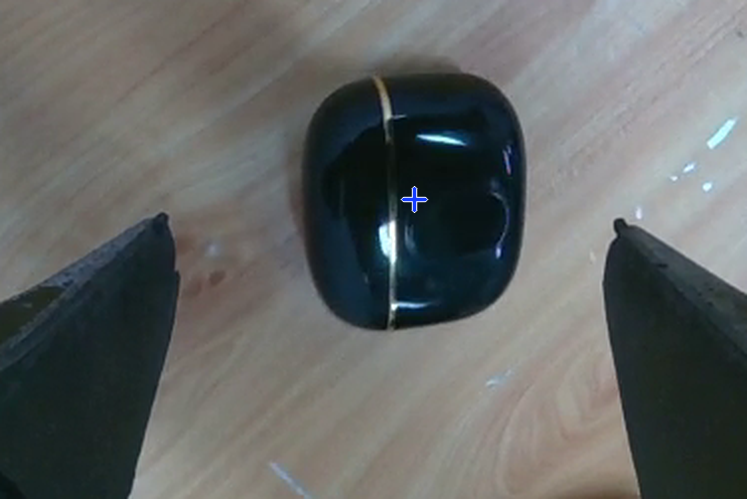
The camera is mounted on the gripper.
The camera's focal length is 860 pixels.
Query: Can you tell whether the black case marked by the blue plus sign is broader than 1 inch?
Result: yes
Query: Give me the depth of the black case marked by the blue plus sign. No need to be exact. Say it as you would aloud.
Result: six inches
